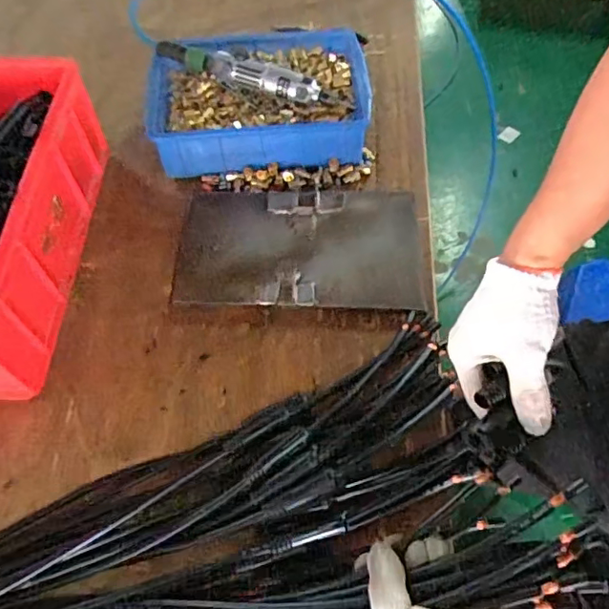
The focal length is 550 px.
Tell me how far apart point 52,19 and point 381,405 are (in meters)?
0.930

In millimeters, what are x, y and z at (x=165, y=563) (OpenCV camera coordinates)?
(-124, 232, 497)

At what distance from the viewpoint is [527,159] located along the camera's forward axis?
174.6cm

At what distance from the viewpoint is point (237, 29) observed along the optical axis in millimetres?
984

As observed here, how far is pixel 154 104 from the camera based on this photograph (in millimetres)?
767

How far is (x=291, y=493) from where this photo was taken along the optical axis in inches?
19.92

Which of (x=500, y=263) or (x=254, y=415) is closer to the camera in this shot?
(x=500, y=263)

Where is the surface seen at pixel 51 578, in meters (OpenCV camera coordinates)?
(-0.226, 0.245, 0.495)

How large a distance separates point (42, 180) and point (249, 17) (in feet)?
1.762

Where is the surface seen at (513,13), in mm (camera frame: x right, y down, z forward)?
(764, -1065, 2033)

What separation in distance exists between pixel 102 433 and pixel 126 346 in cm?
11.1

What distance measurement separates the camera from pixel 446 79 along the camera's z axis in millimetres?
1924

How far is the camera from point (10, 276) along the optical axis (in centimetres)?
56.1

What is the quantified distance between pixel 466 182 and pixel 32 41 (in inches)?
48.72

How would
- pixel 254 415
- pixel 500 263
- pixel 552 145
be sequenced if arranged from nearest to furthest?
pixel 500 263
pixel 254 415
pixel 552 145

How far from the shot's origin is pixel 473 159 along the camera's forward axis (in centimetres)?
178.3

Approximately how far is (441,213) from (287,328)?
1.165m

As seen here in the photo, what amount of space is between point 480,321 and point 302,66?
522 mm

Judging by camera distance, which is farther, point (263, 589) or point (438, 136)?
point (438, 136)

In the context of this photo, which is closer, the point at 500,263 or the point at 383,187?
the point at 500,263

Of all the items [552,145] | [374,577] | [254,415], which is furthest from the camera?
[552,145]

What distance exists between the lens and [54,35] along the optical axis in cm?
102.2

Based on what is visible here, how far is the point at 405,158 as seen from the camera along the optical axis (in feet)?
2.579
